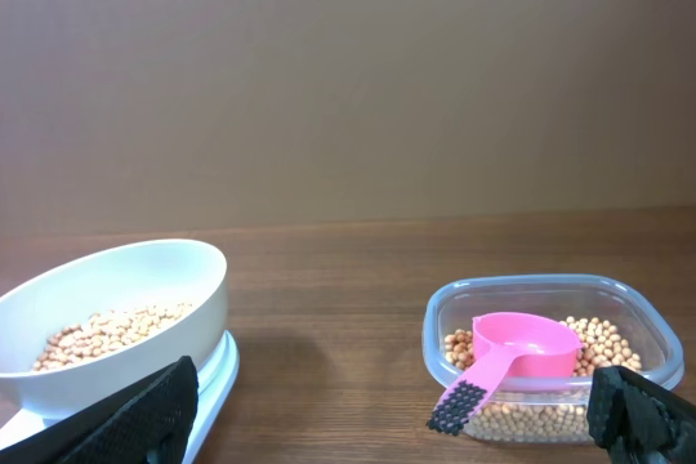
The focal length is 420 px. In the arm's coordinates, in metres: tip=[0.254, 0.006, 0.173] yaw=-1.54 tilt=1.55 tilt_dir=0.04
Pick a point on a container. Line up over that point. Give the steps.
Container: at (531, 413)
Going straight down, the gripper lands: below the image
Error right in the image ≈ 0.070 m
Error up in the image ≈ 0.116 m
Image right, in the arm's axes = (cos(yaw), sin(yaw)) = (cos(-1.54), sin(-1.54)) = (0.031, -1.000)
Image up, in the arm's axes = (-sin(yaw), cos(yaw)) = (1.000, 0.031)
Move = error right · image right + error up · image up = 0.070 · (0.031, -1.000) + 0.116 · (1.000, 0.031) = (0.118, -0.066) m
New position = tip + move = (0.254, 0.006) + (0.118, -0.066) = (0.372, -0.060) m
Distance to move = √(0.118² + (-0.066)²) = 0.135 m
Lined up before the move (within 0.02 m)? 0.135 ≥ 0.02, so no
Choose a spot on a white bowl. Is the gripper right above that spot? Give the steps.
White bowl: at (165, 271)
Going straight down, the gripper lands: below the image
Error right in the image ≈ -0.225 m
Error up in the image ≈ 0.252 m
Image right, in the arm's axes = (cos(yaw), sin(yaw)) = (cos(-1.54), sin(-1.54)) = (0.031, -1.000)
Image up, in the arm's axes = (-sin(yaw), cos(yaw)) = (1.000, 0.031)
Move = error right · image right + error up · image up = -0.225 · (0.031, -1.000) + 0.252 · (1.000, 0.031) = (0.245, 0.233) m
New position = tip + move = (0.254, 0.006) + (0.245, 0.233) = (0.499, 0.239) m
Distance to move = √(0.245² + 0.233²) = 0.338 m
Lined up (within 0.02 m)? 0.338 ≥ 0.02, so no
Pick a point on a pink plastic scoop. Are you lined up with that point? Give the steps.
Pink plastic scoop: at (526, 334)
Going straight down, the gripper lands: below the image
Error right in the image ≈ 0.085 m
Error up in the image ≈ 0.188 m
Image right, in the arm's axes = (cos(yaw), sin(yaw)) = (cos(-1.54), sin(-1.54)) = (0.031, -1.000)
Image up, in the arm's axes = (-sin(yaw), cos(yaw)) = (1.000, 0.031)
Move = error right · image right + error up · image up = 0.085 · (0.031, -1.000) + 0.188 · (1.000, 0.031) = (0.191, -0.079) m
New position = tip + move = (0.254, 0.006) + (0.191, -0.079) = (0.445, -0.073) m
Distance to move = √(0.191² + (-0.079)²) = 0.207 m
Lined up (within 0.02 m)? 0.207 ≥ 0.02, so no
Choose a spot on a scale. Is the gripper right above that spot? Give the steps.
Scale: at (219, 371)
Going straight down, the gripper lands: below the image
Error right in the image ≈ -0.158 m
Error up in the image ≈ 0.177 m
Image right, in the arm's axes = (cos(yaw), sin(yaw)) = (cos(-1.54), sin(-1.54)) = (0.031, -1.000)
Image up, in the arm's axes = (-sin(yaw), cos(yaw)) = (1.000, 0.031)
Move = error right · image right + error up · image up = -0.158 · (0.031, -1.000) + 0.177 · (1.000, 0.031) = (0.172, 0.163) m
New position = tip + move = (0.254, 0.006) + (0.172, 0.163) = (0.426, 0.169) m
Distance to move = √(0.172² + 0.163²) = 0.237 m
Lined up (within 0.02 m)? 0.237 ≥ 0.02, so no
